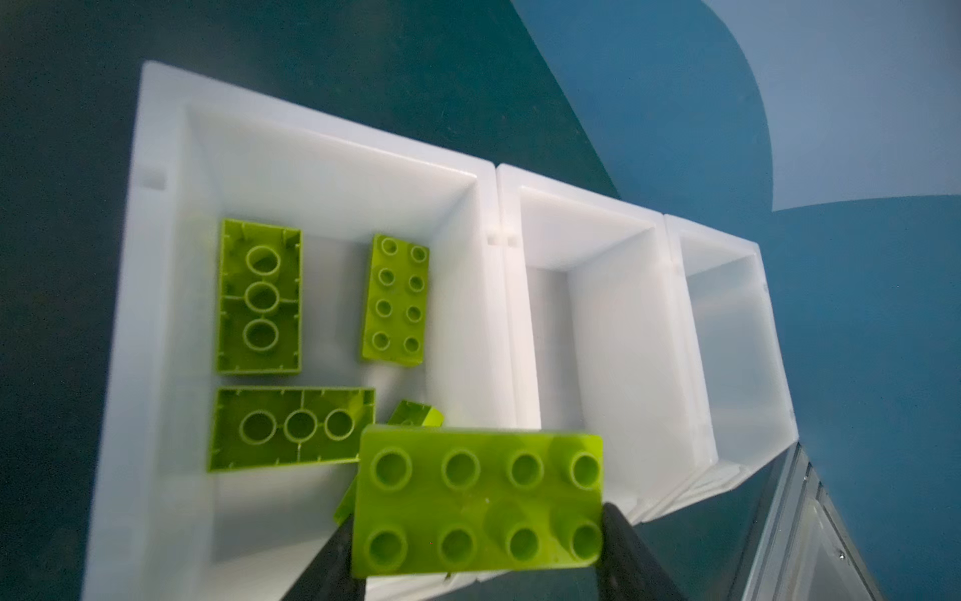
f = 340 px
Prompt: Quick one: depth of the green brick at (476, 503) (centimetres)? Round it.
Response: 8 cm.

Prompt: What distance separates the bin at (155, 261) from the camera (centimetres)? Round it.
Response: 9 cm.

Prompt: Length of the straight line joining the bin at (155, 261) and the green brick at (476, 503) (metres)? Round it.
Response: 0.10 m.

